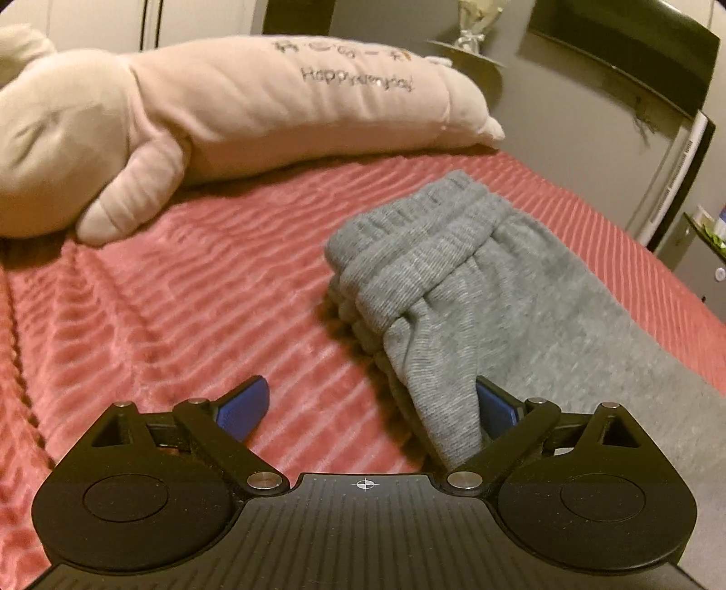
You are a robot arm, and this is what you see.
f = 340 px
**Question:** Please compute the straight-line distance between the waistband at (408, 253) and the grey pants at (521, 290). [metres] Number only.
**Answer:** 0.080

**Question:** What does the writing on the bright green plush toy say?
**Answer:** The plush toy is pale pinkish-beige rather than bright green, and its writing includes "Happy everyday".

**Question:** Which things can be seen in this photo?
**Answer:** Grey garment, ribbed bed cover, long plush, black gripper, dark wall screen

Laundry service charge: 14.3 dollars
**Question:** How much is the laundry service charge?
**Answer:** 14.3 dollars

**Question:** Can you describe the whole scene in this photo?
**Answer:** A grey garment lies bunched up on a coral-red ribbed bed cover, with a long pale plush toy lying behind it. A black gripper with two fingers reaches in from the bottom edge. In the background are a grey wall, a dark screen and some white furniture.

